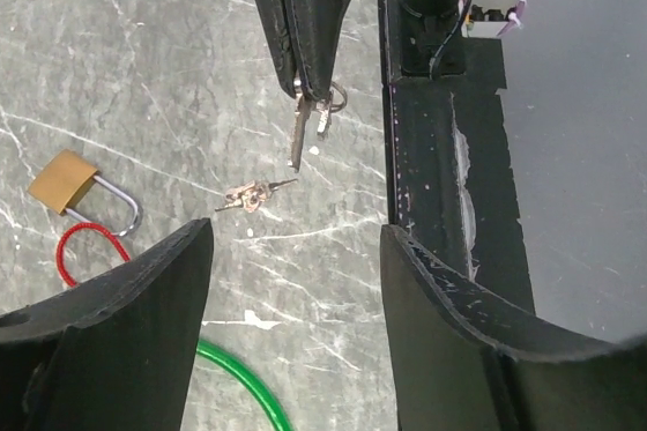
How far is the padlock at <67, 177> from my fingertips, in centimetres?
42.0
